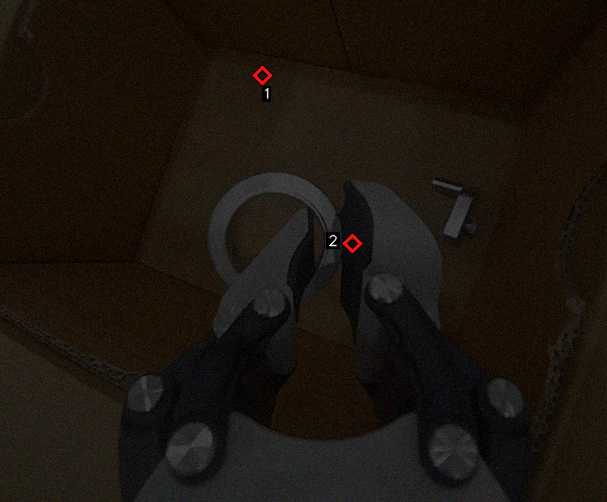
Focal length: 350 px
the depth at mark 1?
0.298 m
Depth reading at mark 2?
0.115 m
